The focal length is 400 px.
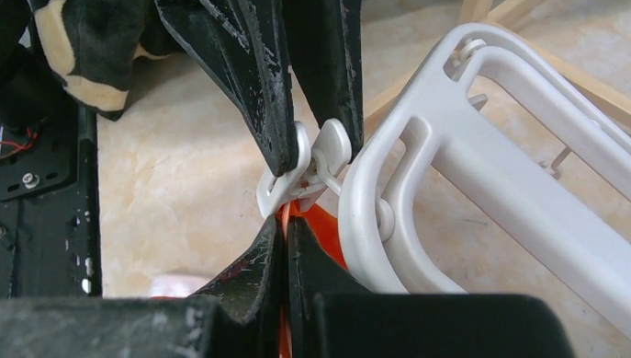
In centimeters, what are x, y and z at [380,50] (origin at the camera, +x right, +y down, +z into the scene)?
(6.4, -12.6, 38.9)

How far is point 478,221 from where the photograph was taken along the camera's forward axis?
299 mm

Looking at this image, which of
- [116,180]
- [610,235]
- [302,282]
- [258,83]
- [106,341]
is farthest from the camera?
[116,180]

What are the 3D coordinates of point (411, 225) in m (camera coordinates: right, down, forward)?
(0.027, 0.013, 0.113)

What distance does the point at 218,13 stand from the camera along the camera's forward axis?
11.4 centimetres

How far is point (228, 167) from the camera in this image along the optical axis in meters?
0.34

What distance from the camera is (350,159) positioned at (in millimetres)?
121

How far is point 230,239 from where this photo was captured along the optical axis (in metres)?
0.31

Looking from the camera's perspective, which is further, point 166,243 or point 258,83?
point 166,243

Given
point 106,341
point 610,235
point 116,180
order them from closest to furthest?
point 106,341, point 610,235, point 116,180

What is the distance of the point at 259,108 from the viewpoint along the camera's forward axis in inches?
4.45

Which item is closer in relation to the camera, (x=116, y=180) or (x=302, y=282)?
(x=302, y=282)

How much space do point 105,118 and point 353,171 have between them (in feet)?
1.17

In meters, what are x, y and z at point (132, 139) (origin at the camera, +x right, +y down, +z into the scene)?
(-0.173, -0.037, 0.368)

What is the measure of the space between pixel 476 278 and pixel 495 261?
1.9cm

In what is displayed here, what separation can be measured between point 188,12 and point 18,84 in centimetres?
29.3

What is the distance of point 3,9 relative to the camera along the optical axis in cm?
29.4

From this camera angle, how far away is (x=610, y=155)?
164mm

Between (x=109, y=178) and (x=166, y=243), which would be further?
(x=109, y=178)

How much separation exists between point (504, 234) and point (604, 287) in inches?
6.80

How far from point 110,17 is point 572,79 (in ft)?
1.14

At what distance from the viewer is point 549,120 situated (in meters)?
0.17

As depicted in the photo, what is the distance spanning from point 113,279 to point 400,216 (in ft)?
0.90
